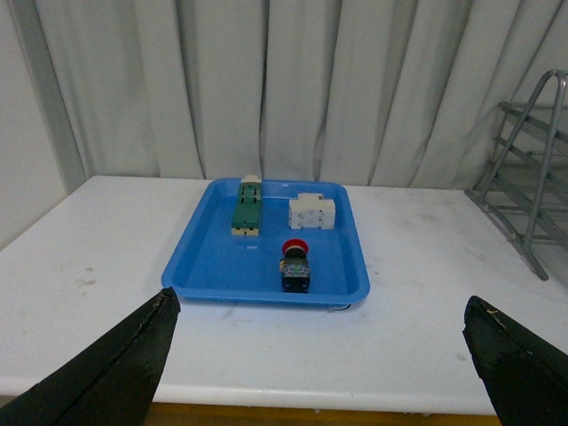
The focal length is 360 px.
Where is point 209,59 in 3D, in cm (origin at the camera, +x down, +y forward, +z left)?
(-27.2, 60.5, 12.8)

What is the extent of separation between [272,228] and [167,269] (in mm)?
200

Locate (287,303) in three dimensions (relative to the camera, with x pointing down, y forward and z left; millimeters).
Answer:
(101, 421, -5)

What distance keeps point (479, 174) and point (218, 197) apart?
526 millimetres

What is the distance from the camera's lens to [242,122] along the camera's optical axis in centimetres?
67.3

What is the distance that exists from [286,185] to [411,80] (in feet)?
0.95

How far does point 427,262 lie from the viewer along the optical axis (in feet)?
1.76

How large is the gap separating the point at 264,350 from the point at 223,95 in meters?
0.45

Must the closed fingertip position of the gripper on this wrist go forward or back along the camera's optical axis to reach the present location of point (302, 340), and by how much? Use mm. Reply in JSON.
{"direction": "forward", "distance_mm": 305}

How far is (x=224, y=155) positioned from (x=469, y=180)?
19.97 inches

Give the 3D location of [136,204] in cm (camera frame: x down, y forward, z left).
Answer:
(-2.6, 66.2, 27.6)

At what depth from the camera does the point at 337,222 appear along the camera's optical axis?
61.0 cm

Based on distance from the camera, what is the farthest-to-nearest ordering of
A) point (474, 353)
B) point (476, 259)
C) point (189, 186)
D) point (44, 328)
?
point (189, 186) → point (476, 259) → point (44, 328) → point (474, 353)

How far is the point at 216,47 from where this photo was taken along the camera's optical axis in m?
0.59

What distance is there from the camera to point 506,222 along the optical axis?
1.997ft

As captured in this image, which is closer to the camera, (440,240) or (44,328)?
(44,328)

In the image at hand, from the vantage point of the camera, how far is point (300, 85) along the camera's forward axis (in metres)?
0.63

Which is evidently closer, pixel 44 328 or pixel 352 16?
pixel 44 328

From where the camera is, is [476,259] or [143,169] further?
[143,169]

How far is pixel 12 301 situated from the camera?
44.6cm

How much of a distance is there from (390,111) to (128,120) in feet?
1.63

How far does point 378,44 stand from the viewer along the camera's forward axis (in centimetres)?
58.5

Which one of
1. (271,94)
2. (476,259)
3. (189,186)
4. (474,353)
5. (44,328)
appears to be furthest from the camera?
(189,186)

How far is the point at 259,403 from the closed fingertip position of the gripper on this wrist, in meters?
0.30

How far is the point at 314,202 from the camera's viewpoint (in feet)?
1.98

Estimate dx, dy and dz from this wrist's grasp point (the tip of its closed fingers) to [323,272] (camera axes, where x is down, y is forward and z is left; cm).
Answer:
(5.6, 40.9, -4.9)

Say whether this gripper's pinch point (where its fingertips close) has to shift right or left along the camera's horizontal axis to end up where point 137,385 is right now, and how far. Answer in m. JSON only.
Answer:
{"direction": "left", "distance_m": 0.042}
